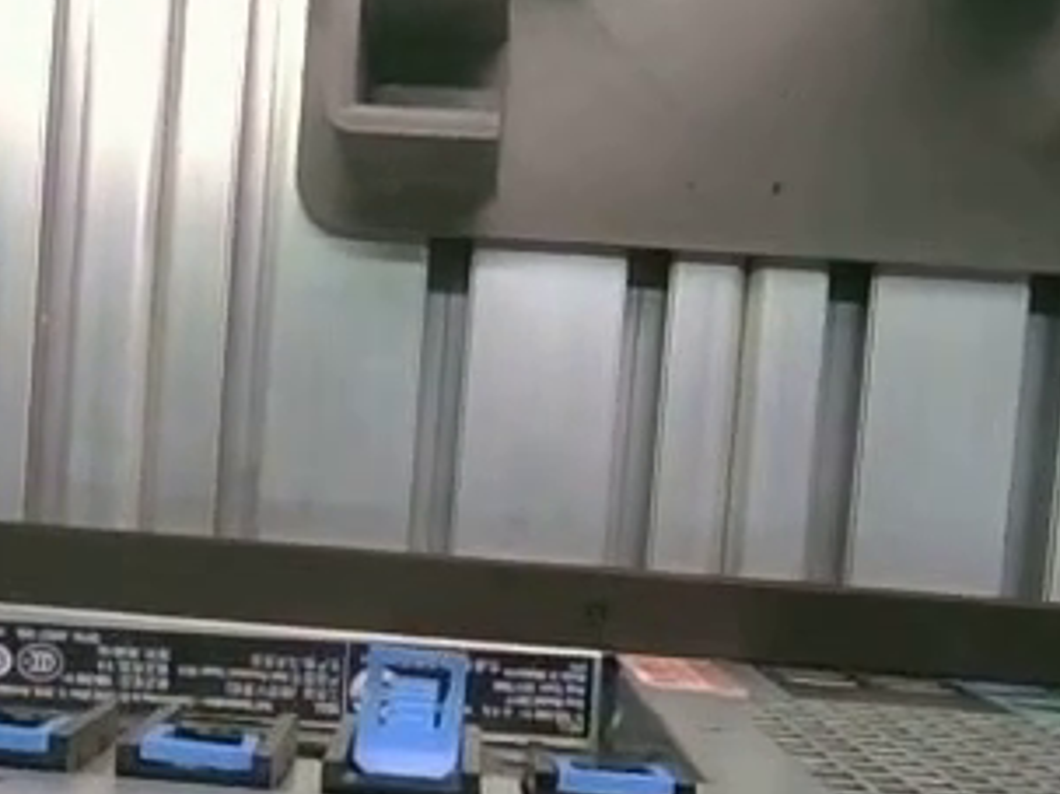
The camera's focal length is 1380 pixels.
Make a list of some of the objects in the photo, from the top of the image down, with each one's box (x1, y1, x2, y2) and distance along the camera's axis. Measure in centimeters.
- blue plastic object: [350, 647, 472, 784]; 14.8 cm
- blue plastic object: [136, 724, 259, 777]; 13.7 cm

